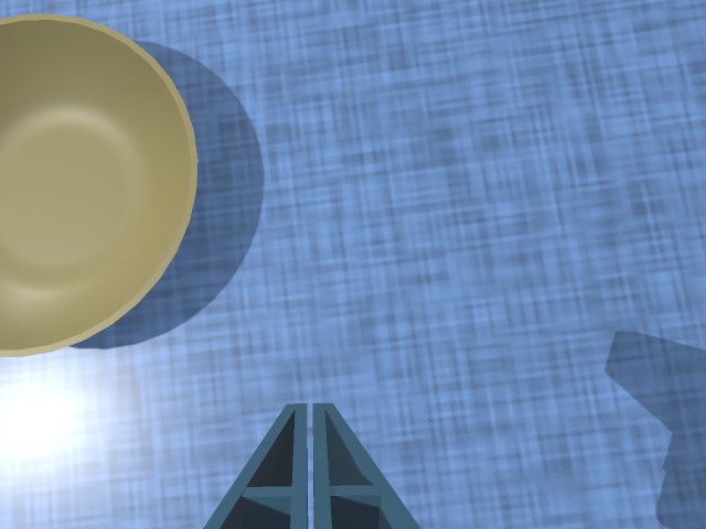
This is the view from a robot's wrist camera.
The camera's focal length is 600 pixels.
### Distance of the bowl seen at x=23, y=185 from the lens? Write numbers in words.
Twenty-eight centimetres.

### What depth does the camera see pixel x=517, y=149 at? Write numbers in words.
Twenty-eight centimetres.

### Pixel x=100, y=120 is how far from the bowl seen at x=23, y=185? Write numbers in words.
Five centimetres.

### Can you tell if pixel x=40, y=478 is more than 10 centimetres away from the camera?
Yes.

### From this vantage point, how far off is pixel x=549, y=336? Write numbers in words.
Twenty-seven centimetres.

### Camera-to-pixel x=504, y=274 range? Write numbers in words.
Twenty-seven centimetres.

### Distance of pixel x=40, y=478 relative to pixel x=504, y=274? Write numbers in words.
Twenty-three centimetres.

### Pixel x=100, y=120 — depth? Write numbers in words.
Twenty-eight centimetres.

